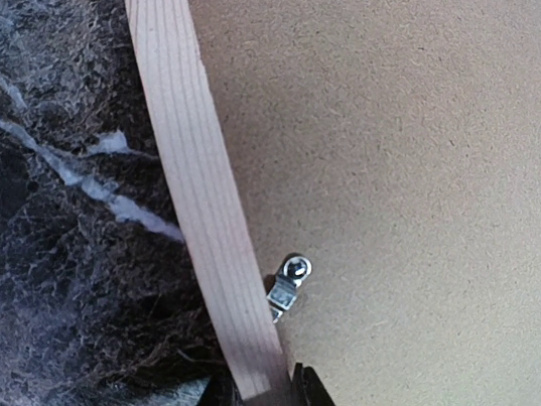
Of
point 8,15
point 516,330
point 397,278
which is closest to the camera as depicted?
point 8,15

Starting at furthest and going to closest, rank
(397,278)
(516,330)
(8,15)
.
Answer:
(516,330) > (397,278) > (8,15)

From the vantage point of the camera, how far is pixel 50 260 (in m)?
0.086

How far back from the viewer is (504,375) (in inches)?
5.67

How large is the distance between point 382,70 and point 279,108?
39 millimetres

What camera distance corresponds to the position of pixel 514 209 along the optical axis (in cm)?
13.0

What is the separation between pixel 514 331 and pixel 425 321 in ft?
0.241

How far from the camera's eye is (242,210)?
91 mm

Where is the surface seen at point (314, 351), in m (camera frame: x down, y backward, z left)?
(0.050, -0.109, -0.015)

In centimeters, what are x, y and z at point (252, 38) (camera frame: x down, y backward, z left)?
(-5.0, -9.7, 0.5)

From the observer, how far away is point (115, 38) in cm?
8.6

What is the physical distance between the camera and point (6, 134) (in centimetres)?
7.8

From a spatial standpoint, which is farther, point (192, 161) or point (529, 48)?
point (529, 48)

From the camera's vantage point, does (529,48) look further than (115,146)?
Yes

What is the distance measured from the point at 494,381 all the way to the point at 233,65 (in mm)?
194

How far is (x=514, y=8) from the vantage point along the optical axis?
0.125 m

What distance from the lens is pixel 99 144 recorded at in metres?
0.088

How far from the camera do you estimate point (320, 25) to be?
0.101 metres

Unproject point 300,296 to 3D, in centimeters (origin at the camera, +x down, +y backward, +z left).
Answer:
(2.9, -10.6, -1.0)

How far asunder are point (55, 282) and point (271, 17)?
10.4cm

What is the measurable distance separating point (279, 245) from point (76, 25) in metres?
0.091

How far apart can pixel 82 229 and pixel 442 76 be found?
13.2 cm

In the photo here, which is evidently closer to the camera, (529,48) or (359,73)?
(359,73)
